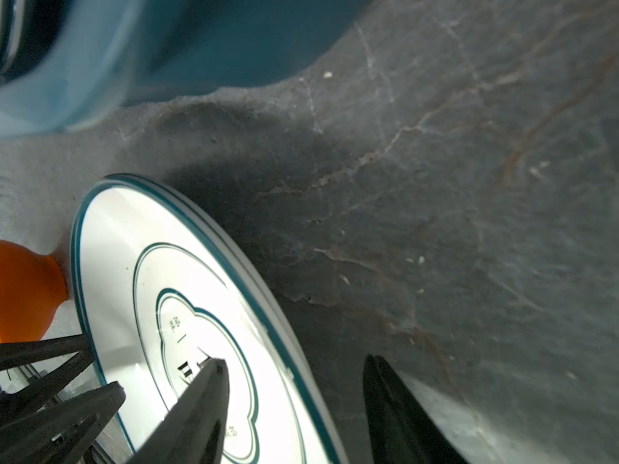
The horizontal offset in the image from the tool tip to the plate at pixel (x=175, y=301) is 2.5 in left.
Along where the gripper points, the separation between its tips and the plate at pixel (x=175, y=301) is 2.2 in.
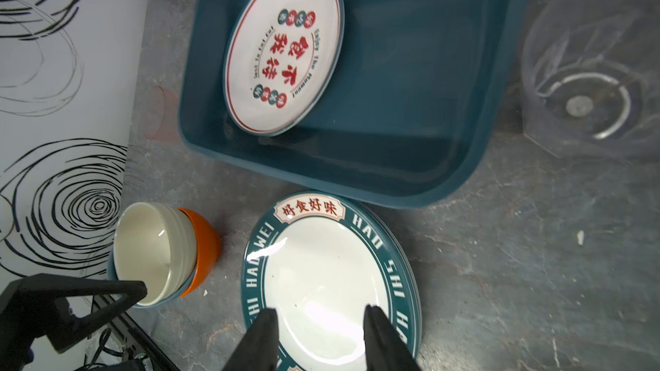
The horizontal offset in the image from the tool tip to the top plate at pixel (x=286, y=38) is 1.4 in left.
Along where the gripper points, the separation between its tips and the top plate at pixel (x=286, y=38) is 11.5 in.
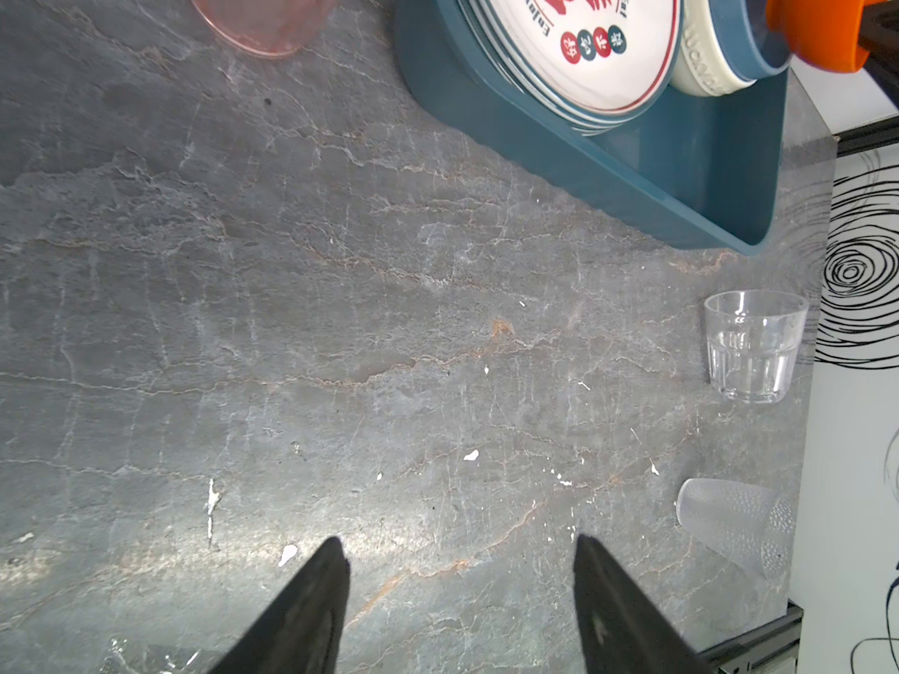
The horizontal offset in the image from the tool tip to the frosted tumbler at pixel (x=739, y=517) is 10.0 in right.
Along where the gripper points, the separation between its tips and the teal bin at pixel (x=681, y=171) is 13.5 in.
